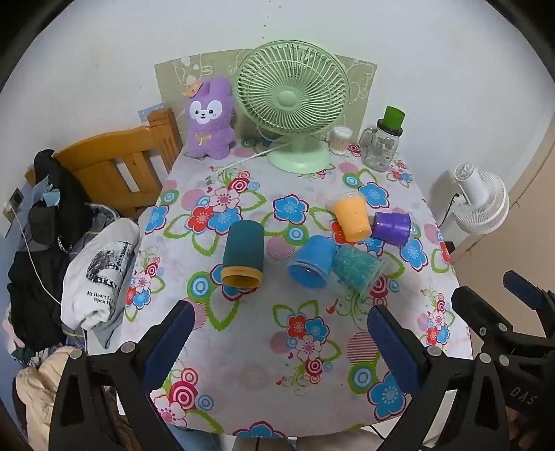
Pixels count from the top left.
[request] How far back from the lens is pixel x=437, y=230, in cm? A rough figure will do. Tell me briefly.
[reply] Pixel x=437, y=230 sits 45 centimeters from the camera.
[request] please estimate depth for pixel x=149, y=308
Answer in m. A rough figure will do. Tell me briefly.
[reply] Relative to the camera, pixel x=149, y=308 sits at a depth of 0.33 meters.
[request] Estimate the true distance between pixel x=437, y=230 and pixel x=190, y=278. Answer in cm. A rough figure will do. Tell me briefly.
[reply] The 3D distance between pixel x=437, y=230 and pixel x=190, y=278 comes to 59 centimeters.
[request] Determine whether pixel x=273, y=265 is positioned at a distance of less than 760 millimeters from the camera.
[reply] yep
